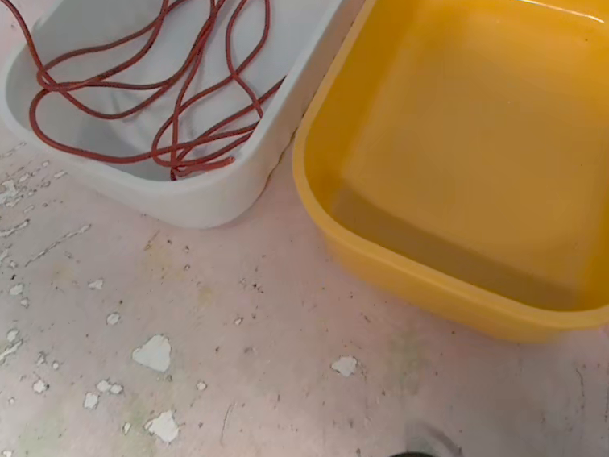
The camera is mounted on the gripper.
Work out which of the surface at (x=252, y=103) and the surface at (x=492, y=375) is closer to the camera.
Answer: The surface at (x=492, y=375)
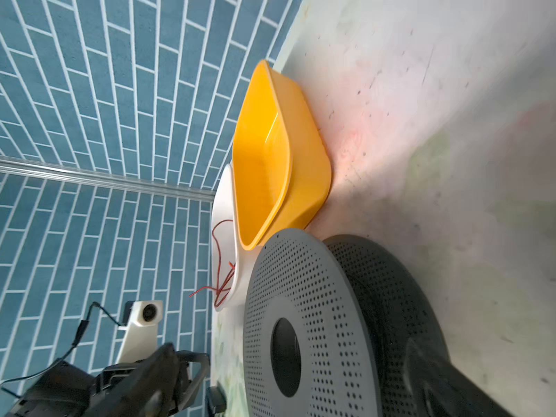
Work out which of the surface at (x=336, y=177) and the surface at (x=364, y=359) is closer to the camera.
Answer: The surface at (x=364, y=359)
